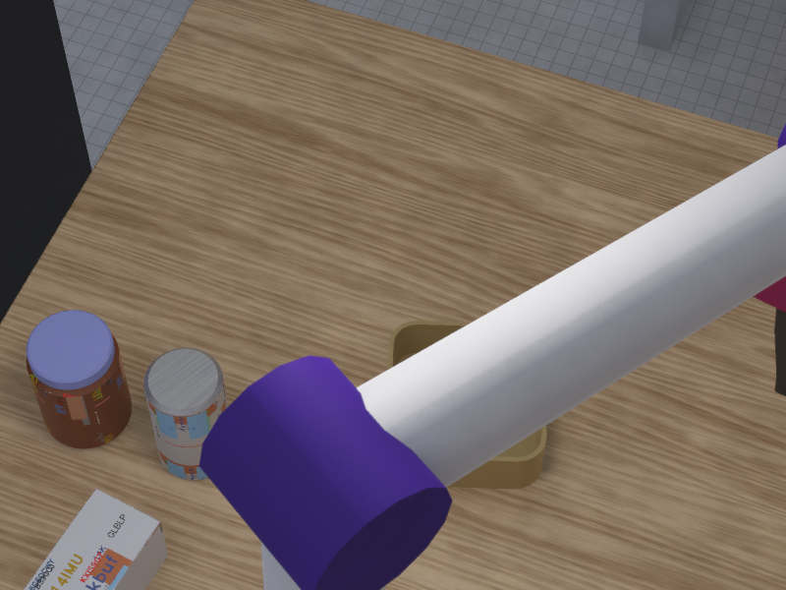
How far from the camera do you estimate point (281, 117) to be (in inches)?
70.14

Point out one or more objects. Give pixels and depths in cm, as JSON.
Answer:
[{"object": "can", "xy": [184, 406], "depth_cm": 145.8}]

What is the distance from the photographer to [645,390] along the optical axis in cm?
160.8

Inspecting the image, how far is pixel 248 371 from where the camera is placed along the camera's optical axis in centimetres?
161.9

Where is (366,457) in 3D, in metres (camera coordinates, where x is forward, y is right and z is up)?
(0.816, -0.012, -0.075)

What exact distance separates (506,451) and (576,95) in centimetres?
41.8

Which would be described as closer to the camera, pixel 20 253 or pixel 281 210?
pixel 281 210

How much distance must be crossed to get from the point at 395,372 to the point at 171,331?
0.797 metres

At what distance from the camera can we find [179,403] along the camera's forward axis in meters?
1.459

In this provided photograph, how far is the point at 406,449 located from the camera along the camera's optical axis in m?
0.837

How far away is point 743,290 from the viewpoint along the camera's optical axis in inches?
38.19

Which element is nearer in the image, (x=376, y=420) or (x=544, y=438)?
(x=376, y=420)

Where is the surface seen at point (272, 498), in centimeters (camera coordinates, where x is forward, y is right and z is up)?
(82.0, -5.5, -9.4)

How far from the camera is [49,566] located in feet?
4.728

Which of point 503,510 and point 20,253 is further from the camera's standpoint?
point 20,253

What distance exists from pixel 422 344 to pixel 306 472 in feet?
2.640

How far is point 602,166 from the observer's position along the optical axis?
5.737 ft

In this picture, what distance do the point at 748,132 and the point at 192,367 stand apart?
0.639 m
